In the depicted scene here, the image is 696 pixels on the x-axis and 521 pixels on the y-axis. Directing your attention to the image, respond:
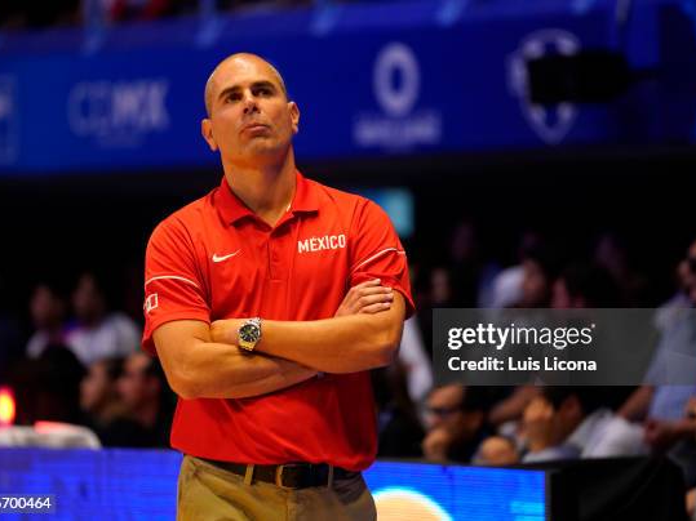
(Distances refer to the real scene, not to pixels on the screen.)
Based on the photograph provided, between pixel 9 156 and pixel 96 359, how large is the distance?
6.30 meters

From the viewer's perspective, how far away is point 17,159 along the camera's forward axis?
28.7 meters

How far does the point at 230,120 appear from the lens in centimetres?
890

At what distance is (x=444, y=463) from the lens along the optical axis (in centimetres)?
1099

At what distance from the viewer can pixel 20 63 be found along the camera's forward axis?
2868 centimetres

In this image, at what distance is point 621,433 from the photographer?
43.9ft

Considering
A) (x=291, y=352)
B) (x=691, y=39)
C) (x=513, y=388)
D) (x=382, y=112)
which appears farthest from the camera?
(x=382, y=112)

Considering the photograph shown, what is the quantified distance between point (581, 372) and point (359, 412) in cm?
256

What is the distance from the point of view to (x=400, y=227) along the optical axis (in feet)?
96.6

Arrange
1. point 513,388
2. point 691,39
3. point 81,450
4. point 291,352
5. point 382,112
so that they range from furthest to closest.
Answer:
point 382,112, point 691,39, point 513,388, point 81,450, point 291,352

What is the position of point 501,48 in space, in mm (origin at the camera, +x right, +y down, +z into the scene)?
(1090, -1507, 22980)

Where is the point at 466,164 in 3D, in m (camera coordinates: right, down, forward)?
(0.89, -0.72, 24.15)

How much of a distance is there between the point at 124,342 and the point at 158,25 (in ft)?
15.9

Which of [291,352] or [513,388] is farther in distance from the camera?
[513,388]

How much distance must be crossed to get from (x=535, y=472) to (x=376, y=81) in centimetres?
1420

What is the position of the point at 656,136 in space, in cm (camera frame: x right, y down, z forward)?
(198, -80, 2076)

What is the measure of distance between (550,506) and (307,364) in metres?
2.21

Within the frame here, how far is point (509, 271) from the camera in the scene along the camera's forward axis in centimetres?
2195

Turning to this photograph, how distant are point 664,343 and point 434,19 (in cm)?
1255

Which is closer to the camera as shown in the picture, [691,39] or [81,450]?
[81,450]

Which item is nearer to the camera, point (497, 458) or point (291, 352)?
point (291, 352)

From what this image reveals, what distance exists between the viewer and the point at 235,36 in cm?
2588

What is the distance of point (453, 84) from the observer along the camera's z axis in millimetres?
23716
